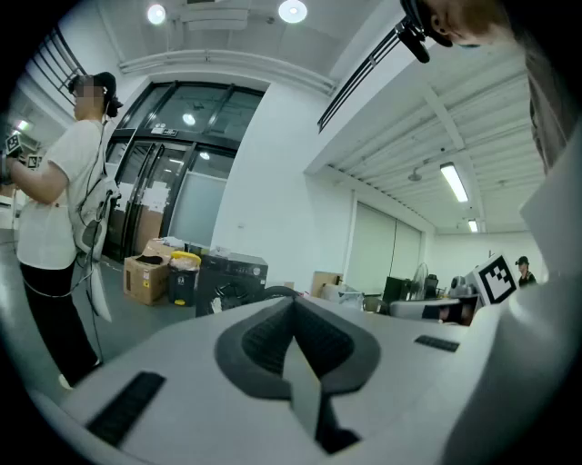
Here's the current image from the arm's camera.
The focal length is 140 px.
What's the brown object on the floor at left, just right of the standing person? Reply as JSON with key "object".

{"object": "cardboard box"}

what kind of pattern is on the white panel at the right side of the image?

black and white square fiducial marker

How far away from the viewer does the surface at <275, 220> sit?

It's about 2.10 meters away.

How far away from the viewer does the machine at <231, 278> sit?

Its depth is about 1.09 meters.

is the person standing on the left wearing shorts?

No, they're wearing long black pants.

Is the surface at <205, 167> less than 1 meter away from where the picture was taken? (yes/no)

no

